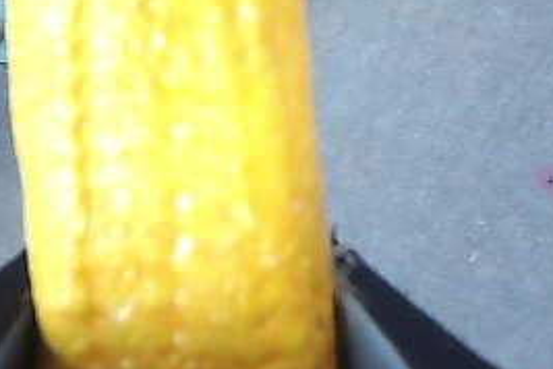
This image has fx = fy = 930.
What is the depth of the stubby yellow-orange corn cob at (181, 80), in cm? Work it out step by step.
Physical size ≈ 3.4 cm
Edge pixels: (11, 91), (309, 73)
Size in pixels = √((309 - 11)² + (91 - 73)²) = 299 px
Distance = focal length × physical size / size in pixels = 930 × 3.4 / 299 = 10.6 cm
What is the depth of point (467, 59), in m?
0.408
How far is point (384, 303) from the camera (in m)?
0.110
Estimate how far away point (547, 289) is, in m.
0.360
